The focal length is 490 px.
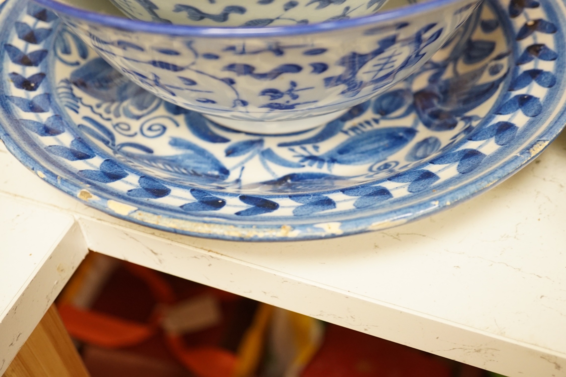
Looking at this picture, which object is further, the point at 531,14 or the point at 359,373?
the point at 359,373

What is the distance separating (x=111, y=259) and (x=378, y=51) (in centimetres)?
49

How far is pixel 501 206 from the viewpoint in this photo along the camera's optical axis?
10.6 inches

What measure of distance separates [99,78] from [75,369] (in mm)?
202

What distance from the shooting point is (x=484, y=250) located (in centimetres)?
25

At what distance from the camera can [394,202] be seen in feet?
0.72

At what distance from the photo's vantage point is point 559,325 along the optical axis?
23 cm

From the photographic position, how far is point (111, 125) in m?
0.31

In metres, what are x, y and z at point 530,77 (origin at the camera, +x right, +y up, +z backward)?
(0.14, 0.06, -0.28)

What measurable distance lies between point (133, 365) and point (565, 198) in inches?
18.1

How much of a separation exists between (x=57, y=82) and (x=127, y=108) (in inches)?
1.8

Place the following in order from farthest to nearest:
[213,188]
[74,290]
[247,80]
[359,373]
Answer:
[74,290] > [359,373] > [213,188] > [247,80]

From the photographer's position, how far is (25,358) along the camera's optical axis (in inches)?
10.8

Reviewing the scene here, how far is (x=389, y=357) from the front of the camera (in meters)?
0.48

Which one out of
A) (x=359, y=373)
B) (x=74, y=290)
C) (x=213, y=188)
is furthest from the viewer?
(x=74, y=290)

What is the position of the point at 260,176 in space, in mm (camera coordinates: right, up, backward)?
(-14, 7, -294)

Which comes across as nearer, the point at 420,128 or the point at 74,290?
the point at 420,128

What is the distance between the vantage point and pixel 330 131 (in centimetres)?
32

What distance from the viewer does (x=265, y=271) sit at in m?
0.25

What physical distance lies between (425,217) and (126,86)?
9.1 inches

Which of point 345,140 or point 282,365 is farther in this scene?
point 282,365

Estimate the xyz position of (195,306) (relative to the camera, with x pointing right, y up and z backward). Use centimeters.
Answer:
(-10, -14, -57)

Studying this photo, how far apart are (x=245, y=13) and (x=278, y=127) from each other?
85 millimetres
